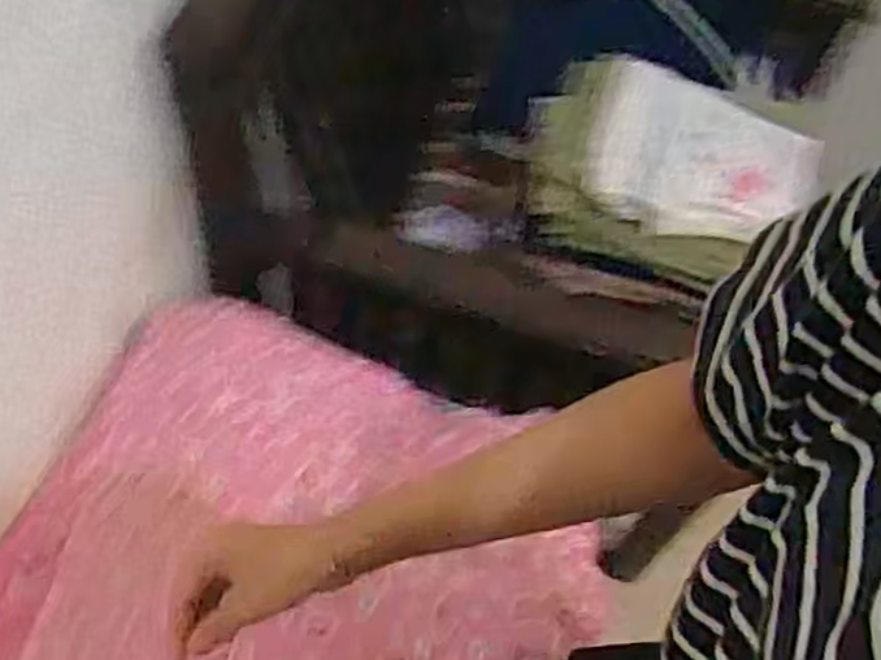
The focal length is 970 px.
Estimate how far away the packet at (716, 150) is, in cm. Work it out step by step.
Opposite edges: (589, 102), (811, 192)
Actual size: about 22.9 cm
Apparent size = sqrt((811 - 589)^2 + (192 - 102)^2) = 240 px
Distance = focal length * actual size / apparent size = 970 * 22.9 / 240 = 92.6 cm
